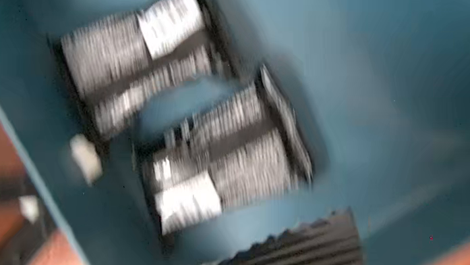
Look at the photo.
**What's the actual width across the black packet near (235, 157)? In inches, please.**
Around 1.6 inches.

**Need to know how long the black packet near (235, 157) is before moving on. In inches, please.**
Around 2.8 inches.

